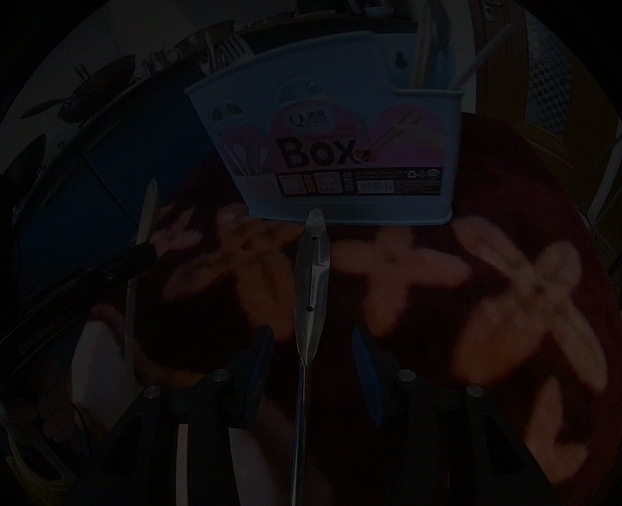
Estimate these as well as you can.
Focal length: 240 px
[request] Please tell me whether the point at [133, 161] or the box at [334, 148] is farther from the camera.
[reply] point at [133, 161]
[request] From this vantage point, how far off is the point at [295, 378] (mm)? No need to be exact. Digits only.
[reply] 123
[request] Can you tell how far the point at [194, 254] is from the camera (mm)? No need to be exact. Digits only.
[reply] 212
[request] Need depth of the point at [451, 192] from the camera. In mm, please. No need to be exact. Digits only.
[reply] 149
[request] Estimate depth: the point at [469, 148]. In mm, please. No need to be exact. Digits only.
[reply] 222
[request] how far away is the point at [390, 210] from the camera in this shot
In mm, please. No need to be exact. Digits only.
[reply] 171
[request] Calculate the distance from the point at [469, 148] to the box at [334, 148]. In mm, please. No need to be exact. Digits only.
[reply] 214
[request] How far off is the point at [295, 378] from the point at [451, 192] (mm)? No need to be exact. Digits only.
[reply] 165
